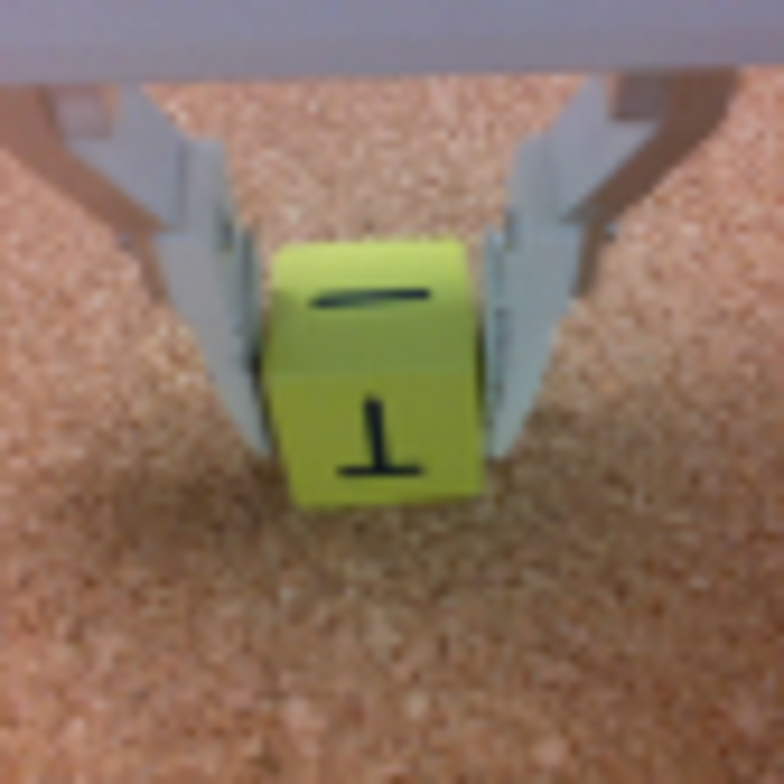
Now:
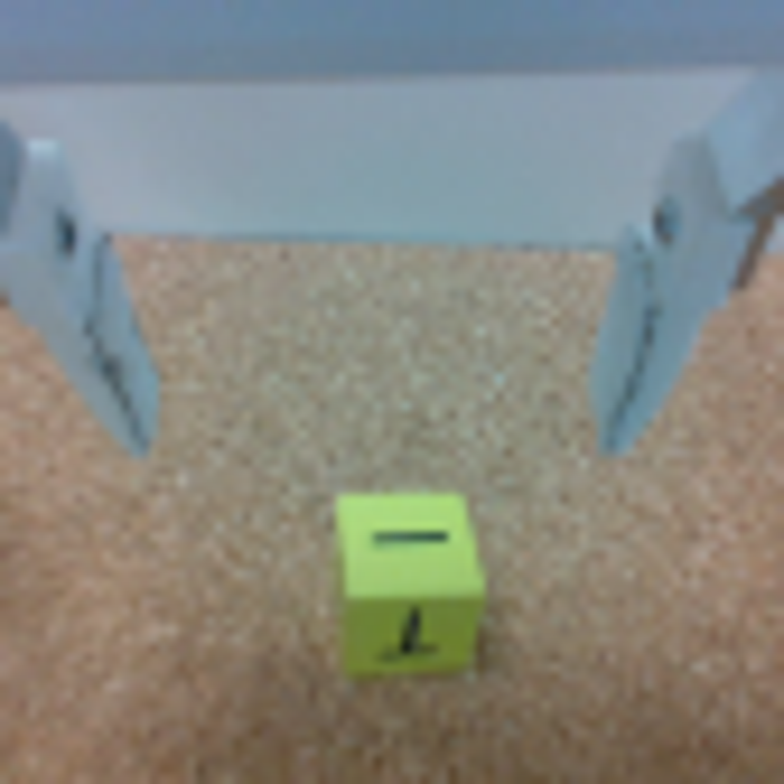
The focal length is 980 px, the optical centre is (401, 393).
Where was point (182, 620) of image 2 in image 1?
[93, 440]
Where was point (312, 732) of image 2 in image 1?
[242, 583]
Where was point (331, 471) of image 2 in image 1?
hidden
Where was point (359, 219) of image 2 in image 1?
out of view
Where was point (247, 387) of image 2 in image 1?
[235, 164]
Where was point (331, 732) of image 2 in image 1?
[269, 583]
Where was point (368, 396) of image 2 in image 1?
[393, 165]
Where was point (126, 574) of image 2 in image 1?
[34, 384]
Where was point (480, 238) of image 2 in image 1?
out of view
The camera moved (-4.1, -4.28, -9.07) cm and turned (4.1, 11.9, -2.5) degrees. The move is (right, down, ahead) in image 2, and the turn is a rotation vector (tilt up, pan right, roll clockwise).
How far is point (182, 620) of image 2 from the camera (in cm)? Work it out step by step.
In image 1: (93, 440)
Lens distortion: small
Corrected for the turn = (93, 440) rotated by (-4.1, -11.9, 2.5) degrees = (-156, 499)
Parallax in x = -156 − 182 = -338 px
Pixels from centre = -156 − 401 = -557 px
Depth = (focal length × move right − pixels from centre × move ahead) / parallax = (980 × (-4.1) − (-557) × (-9.07)) / (-338) = (-4018 − 5051.99) / (-338) = -9069.99 / (-338) = 26.8 cm
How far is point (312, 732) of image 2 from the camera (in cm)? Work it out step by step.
In image 1: (242, 583)
Lens distortion: small
Corrected for the turn = (242, 583) rotated by (-4.1, -11.9, 2.5) degrees = (7, 658)
Parallax in x = 7 − 312 = -305 px
Pixels from centre = 7 − 401 = -394 px
Depth = (focal length × move right − pixels from centre × move ahead) / parallax = (980 × (-4.1) − (-394) × (-9.07)) / (-305) = (-4018 − 3573.58) / (-305) = -7591.58 / (-305) = 24.9 cm
